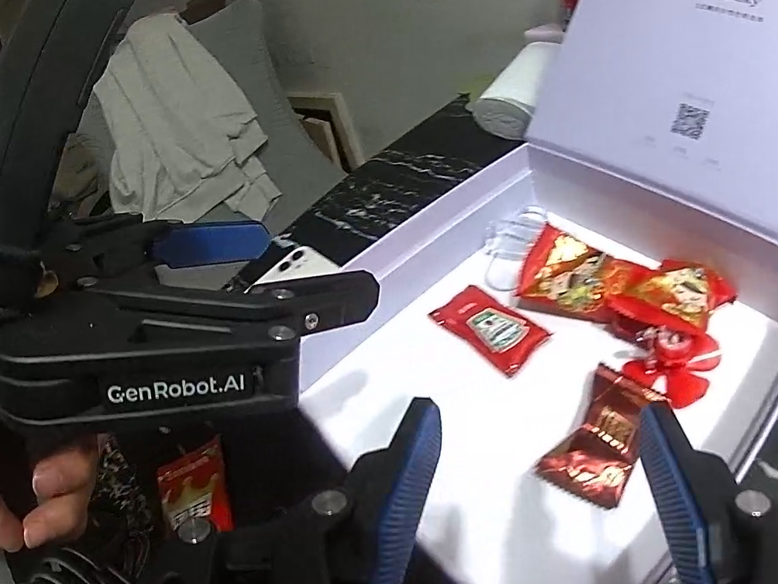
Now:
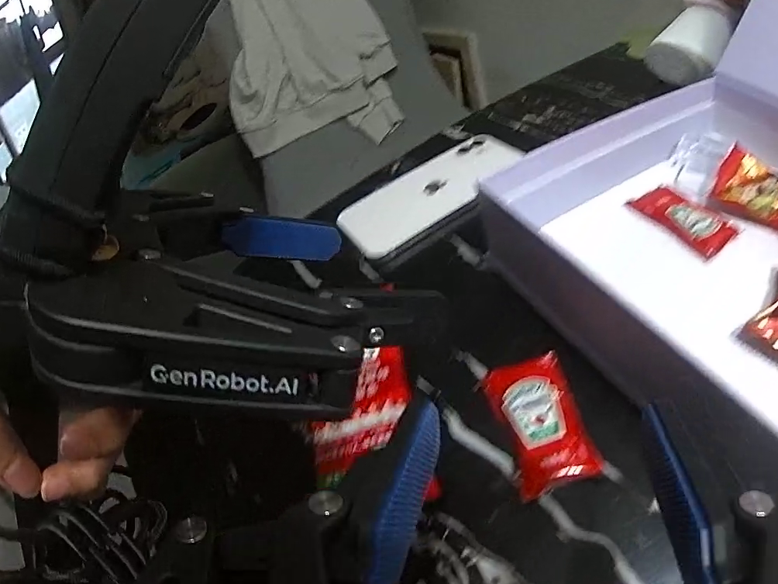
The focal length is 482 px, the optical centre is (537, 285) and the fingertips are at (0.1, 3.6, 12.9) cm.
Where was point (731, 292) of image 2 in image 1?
[537, 412]
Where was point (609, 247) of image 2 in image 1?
[409, 373]
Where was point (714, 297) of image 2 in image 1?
[515, 422]
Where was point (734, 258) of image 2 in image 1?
[543, 368]
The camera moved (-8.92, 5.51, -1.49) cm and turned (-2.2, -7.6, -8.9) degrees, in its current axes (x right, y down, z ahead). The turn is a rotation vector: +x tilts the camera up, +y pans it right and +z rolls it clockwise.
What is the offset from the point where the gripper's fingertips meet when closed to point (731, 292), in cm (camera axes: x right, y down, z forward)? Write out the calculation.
Same point in image 1: (537, 412)
Lens distortion: too large to triangulate
Depth by eye ~ 26.1 cm
Right of the camera ~ 11.2 cm
Down from the camera ~ 0.4 cm
Offset = (right, down, depth) - fingertips = (11.2, 0.4, 26.1) - (0.1, 3.6, 12.9) = (11.1, -3.2, 13.2) cm
Would the fingertips close on that exact spot? no
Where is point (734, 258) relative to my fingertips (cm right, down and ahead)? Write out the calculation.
Same point in image 1: (543, 368)
Lens distortion: too large to triangulate
Depth by eye ~ 27.8 cm
Right of the camera ~ 12.1 cm
Down from the camera ~ -1.7 cm
Offset = (right, down, depth) - fingertips = (12.1, -1.7, 27.8) - (0.1, 3.6, 12.9) = (12.0, -5.3, 14.9) cm
Would the fingertips close on that exact spot? no
